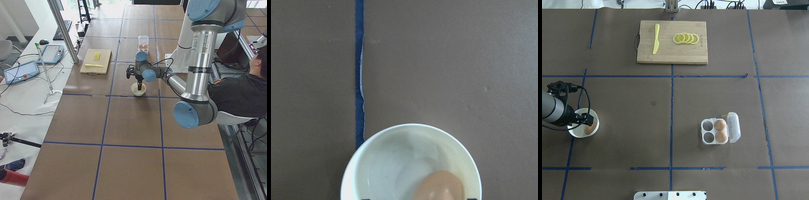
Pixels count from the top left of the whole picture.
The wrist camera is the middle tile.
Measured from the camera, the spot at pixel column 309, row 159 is 7.8 inches away.
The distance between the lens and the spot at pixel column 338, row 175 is 7.9 inches.
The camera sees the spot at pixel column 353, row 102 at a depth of 8.0 inches.
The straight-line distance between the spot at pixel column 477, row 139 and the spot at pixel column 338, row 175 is 6.0 inches.
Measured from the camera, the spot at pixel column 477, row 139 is 8.2 inches away.
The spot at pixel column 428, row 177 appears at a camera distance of 7.9 inches.
